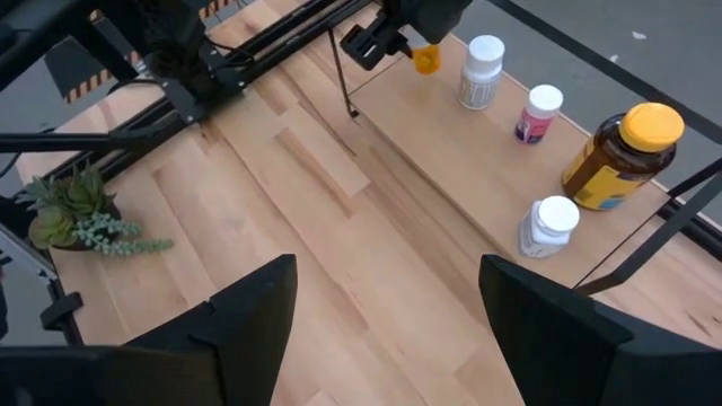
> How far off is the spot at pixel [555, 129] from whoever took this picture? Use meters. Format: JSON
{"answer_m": 0.504}
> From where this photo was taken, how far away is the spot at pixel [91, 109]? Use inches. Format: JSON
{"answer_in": 27.9}
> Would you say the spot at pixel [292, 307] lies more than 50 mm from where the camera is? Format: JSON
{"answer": true}
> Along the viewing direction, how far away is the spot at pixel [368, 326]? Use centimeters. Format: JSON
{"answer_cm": 47.7}
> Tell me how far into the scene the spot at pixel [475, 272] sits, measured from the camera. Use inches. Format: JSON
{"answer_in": 19.1}
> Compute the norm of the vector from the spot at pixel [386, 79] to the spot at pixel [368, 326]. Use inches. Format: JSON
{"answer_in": 14.6}
